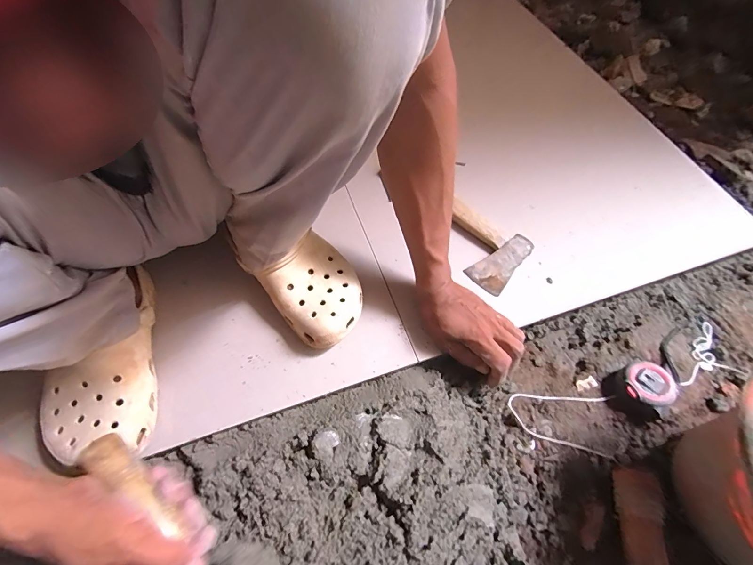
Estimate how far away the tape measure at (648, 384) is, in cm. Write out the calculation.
Edges: (625, 384), (678, 384)
True size ≈ 6.8 cm
Size in pixels = 678 − 625 = 53 px
Focal length ≈ 360 px
Distance = focal length × true size / size in pixels = 360 × 6.8 / 53 = 46.2 cm
